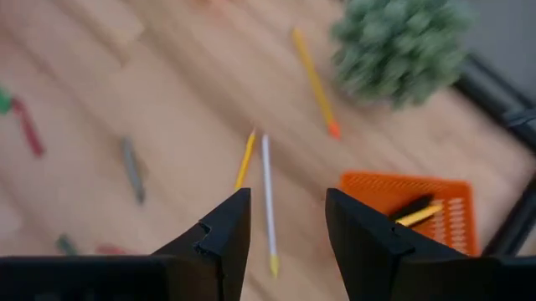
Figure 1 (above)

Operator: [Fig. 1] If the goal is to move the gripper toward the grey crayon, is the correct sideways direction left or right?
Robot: Left.
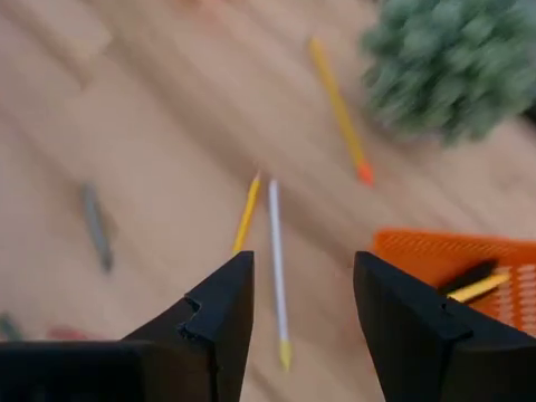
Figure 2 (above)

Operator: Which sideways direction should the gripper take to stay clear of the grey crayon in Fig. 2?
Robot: Right.
